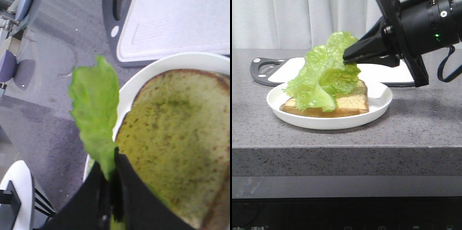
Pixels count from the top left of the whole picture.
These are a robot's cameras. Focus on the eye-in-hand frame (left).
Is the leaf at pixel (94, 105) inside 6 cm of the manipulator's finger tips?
Yes.
